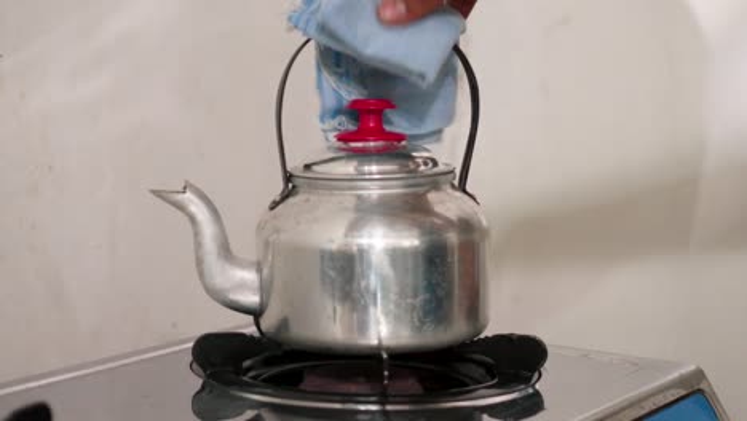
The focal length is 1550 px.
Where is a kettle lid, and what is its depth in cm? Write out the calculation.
Location: (372, 152)
Edge pixels: (291, 169), (450, 166)
Span in pixels = sqrt((450 - 291)**2 + (169 - 166)**2) = 159 px
Real span ~ 11.5 cm
Depth = focal length * real span / span in pixels = 1550 * 11.5 / 159 = 112.1 cm
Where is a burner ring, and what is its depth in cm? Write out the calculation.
Location: (296, 396)
Edge pixels: (206, 380), (535, 389)
Span in pixels = sqrt((535 - 206)**2 + (389 - 380)**2) = 329 px
Real span ~ 22.7 cm
Depth = focal length * real span / span in pixels = 1550 * 22.7 / 329 = 106.9 cm
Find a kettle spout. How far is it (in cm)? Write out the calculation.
Location: (216, 252)
Edge pixels: (181, 190), (252, 314)
Span in pixels = sqrt((252 - 181)**2 + (314 - 190)**2) = 143 px
Real span ~ 10.3 cm
Depth = focal length * real span / span in pixels = 1550 * 10.3 / 143 = 111.6 cm
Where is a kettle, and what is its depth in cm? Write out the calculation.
Location: (356, 244)
Edge pixels: (197, 260), (487, 232)
Span in pixels = sqrt((487 - 197)**2 + (260 - 232)**2) = 291 px
Real span ~ 20.2 cm
Depth = focal length * real span / span in pixels = 1550 * 20.2 / 291 = 107.6 cm
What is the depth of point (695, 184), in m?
1.460
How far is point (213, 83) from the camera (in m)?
1.507
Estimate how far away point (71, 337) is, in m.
1.375
